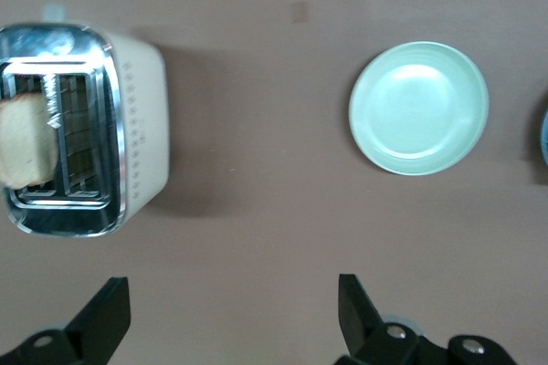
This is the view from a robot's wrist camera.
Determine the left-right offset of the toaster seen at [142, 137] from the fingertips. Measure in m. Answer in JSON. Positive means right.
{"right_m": -0.138}
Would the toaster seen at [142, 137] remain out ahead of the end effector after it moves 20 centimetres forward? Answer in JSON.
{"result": true}
